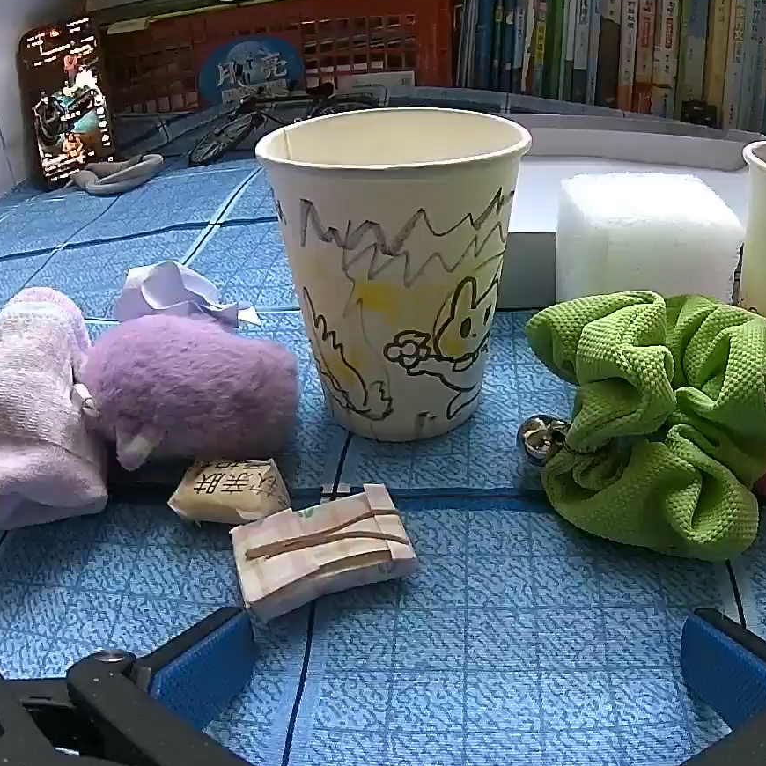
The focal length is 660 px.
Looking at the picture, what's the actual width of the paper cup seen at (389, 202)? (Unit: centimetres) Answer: approximately 6.1 centimetres
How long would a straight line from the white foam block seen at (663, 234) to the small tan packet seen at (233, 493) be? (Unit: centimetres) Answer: approximately 15.1 centimetres
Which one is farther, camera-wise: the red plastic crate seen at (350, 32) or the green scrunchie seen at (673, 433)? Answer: the red plastic crate
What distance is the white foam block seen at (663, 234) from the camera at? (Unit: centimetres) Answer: approximately 19.5 centimetres
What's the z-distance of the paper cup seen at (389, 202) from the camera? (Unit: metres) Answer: approximately 0.149 metres
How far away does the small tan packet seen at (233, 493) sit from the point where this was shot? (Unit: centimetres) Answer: approximately 16.9 centimetres
